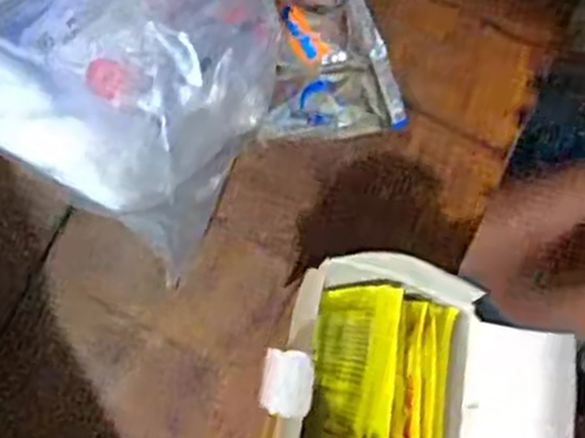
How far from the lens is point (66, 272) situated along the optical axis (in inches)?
11.87

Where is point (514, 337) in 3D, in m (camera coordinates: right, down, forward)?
(0.057, 0.031, 0.226)

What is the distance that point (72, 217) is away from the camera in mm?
304

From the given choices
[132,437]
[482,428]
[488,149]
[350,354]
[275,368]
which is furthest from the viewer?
[488,149]

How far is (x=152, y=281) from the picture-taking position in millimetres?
303

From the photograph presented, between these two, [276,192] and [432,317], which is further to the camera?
[276,192]

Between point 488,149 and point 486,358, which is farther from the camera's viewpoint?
point 488,149

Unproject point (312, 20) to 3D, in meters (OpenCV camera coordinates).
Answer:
(0.008, -0.082, 0.329)

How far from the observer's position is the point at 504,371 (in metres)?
0.23

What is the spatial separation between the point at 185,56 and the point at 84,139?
0.05 meters

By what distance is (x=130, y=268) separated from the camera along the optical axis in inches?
11.96

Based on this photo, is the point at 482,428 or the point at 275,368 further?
the point at 482,428

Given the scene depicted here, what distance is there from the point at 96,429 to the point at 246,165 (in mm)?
114

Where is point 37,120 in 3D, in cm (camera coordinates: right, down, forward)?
(-9.1, -3.5, 27.5)

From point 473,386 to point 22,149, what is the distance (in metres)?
0.17

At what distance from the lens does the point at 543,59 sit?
0.34m

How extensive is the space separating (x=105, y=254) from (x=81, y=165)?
39 millimetres

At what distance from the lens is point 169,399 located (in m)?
0.30

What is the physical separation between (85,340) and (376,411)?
11.9cm

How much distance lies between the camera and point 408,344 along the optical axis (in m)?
0.24

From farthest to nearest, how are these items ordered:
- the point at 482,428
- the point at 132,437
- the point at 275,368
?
the point at 132,437 → the point at 482,428 → the point at 275,368

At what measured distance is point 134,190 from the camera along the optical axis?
280 mm

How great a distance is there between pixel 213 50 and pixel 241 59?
0.038 feet
